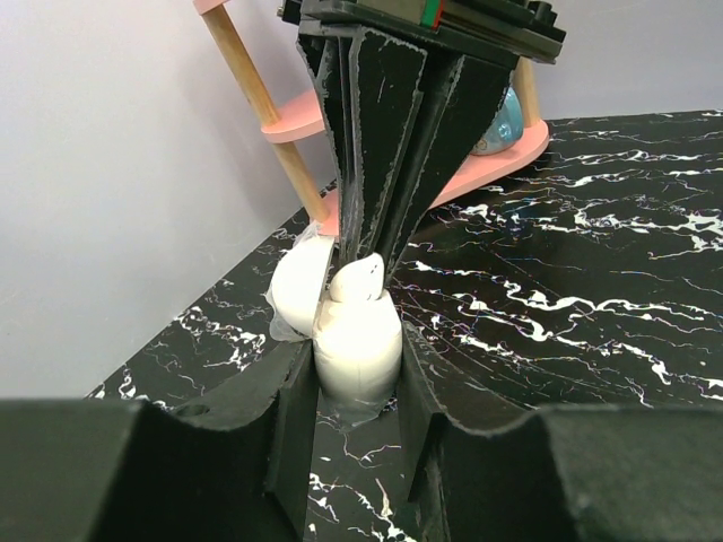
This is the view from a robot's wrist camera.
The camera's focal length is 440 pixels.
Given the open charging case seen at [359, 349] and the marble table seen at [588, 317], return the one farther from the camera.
marble table
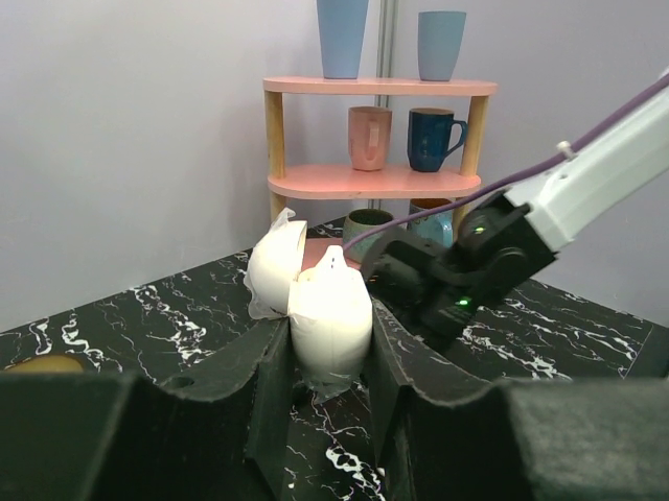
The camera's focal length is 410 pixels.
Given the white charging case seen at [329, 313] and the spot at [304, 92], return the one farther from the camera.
spot at [304, 92]
